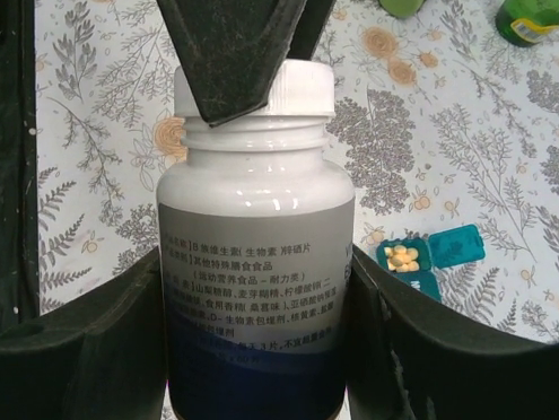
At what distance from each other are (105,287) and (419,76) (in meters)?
0.429

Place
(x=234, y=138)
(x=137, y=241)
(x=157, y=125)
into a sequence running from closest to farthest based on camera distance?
(x=234, y=138) → (x=137, y=241) → (x=157, y=125)

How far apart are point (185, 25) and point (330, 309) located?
70mm

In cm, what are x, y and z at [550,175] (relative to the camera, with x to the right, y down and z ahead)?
(26.9, -3.4, 44.6)

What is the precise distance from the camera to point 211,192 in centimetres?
9.4

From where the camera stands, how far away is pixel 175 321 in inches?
4.22

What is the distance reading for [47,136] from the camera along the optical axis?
0.355 metres

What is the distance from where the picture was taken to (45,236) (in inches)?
12.92

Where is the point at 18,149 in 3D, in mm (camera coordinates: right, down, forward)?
(-212, -49, 349)

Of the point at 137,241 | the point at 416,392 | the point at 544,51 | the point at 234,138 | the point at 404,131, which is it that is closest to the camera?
the point at 416,392

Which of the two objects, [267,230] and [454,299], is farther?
[454,299]

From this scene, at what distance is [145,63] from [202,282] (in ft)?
1.148

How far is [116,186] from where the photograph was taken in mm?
353

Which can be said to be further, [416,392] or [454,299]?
[454,299]

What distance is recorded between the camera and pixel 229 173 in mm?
96

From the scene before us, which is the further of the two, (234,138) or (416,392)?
(234,138)

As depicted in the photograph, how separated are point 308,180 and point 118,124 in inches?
12.39

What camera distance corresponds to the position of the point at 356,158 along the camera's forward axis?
40.6cm

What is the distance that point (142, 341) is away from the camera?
10.1 cm

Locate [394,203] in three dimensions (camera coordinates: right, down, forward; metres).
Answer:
(0.102, -0.006, 0.399)

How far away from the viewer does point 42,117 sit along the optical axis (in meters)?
0.359

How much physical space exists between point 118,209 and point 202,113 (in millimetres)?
282

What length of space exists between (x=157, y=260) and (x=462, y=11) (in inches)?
20.15
